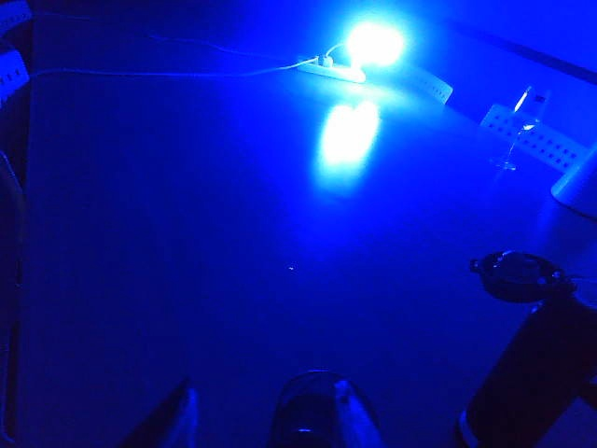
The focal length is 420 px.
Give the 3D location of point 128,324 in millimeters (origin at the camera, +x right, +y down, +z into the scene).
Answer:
(-195, 109, 466)

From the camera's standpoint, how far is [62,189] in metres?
0.649

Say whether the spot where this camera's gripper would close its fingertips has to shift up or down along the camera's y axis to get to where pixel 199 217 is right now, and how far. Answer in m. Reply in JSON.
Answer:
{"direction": "up", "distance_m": 0.051}

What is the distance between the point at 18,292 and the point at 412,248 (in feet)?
1.861

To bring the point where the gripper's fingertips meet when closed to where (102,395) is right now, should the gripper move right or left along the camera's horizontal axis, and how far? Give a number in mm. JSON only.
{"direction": "left", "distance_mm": 179}

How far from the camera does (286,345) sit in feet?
1.604

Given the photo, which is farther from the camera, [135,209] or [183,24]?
[183,24]

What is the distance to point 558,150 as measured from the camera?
50.54 inches

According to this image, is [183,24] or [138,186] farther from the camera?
[183,24]

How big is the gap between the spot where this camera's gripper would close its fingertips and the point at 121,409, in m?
0.355

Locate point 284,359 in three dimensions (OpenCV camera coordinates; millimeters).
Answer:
(-25, 150, 471)

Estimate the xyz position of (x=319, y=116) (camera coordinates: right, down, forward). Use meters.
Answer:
(0.037, -0.312, 1.212)

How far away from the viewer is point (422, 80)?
6.172 feet

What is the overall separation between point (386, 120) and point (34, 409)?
1.172 metres

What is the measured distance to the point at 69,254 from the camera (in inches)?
21.13

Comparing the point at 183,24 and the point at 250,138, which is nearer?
the point at 250,138

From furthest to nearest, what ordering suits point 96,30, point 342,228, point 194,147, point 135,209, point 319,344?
point 96,30
point 194,147
point 342,228
point 135,209
point 319,344

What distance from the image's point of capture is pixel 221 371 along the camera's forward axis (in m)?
0.441

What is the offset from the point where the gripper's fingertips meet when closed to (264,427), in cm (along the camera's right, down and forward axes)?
(-3.0, 15.2, 30.6)

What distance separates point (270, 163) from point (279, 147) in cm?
9.0

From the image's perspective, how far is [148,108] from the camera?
98.6 centimetres

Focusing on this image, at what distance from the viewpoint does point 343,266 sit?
642 mm

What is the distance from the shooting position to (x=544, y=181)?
1.172 m

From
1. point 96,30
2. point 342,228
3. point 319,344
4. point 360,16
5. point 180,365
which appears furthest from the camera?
point 360,16

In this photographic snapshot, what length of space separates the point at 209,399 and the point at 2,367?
0.194 metres

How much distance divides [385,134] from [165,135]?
0.612 meters

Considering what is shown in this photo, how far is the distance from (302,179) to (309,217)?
0.138 metres
